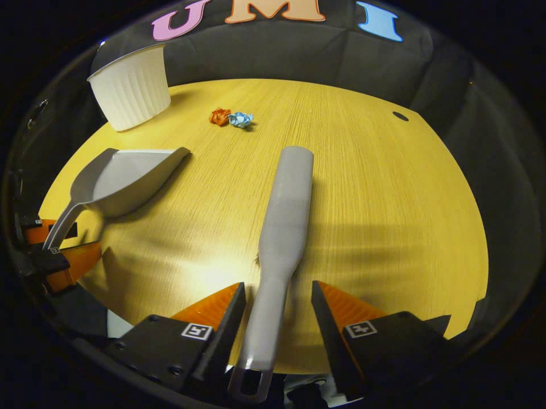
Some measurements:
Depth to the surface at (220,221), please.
7.8 inches
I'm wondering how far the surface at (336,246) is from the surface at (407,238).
4.1 inches
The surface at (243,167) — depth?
9.6 inches
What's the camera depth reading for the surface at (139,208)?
8.2 inches
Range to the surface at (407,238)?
7.3 inches
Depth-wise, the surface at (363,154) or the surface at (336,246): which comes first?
the surface at (336,246)
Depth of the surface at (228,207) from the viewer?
8.2 inches
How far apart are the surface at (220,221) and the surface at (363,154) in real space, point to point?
9.7 inches
